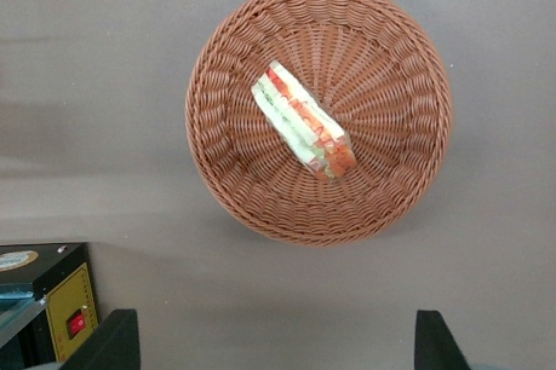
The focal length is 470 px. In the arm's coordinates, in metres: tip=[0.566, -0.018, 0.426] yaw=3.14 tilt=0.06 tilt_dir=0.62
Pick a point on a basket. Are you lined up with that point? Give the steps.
Basket: pixel (396, 161)
Where the gripper would land: (314, 162)
Gap right in the image ≈ 0.092 m
Gap up in the image ≈ -0.021 m
Image right, in the arm's axes = (cos(yaw), sin(yaw)) = (cos(3.14), sin(3.14)) = (-1.000, 0.002)
Image up, in the arm's axes = (-sin(yaw), cos(yaw)) = (-0.002, -1.000)
Move = gap right · image right + gap up · image up = 0.092 · (-1.000, 0.002) + (-0.021) · (-0.002, -1.000) = (-0.092, 0.021) m
Goal = tip + move = (0.566, -0.018) + (-0.092, 0.021) = (0.474, 0.003) m
Distance to move = √((-0.092)² + 0.021²) = 0.094 m
Lined up (within 0.02 m)? 0.094 ≥ 0.02, so no
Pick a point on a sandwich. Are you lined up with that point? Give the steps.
Sandwich: pixel (301, 117)
Where the gripper would land: (314, 162)
Gap right in the image ≈ -0.015 m
Gap up in the image ≈ 0.040 m
Image right, in the arm's axes = (cos(yaw), sin(yaw)) = (cos(3.14), sin(3.14)) = (-1.000, 0.002)
Image up, in the arm's axes = (-sin(yaw), cos(yaw)) = (-0.002, -1.000)
Move = gap right · image right + gap up · image up = -0.015 · (-1.000, 0.002) + 0.040 · (-0.002, -1.000) = (0.015, -0.040) m
Goal = tip + move = (0.566, -0.018) + (0.015, -0.040) = (0.581, -0.058) m
Distance to move = √(0.015² + (-0.040)²) = 0.043 m
Lined up (within 0.02 m)? 0.043 ≥ 0.02, so no
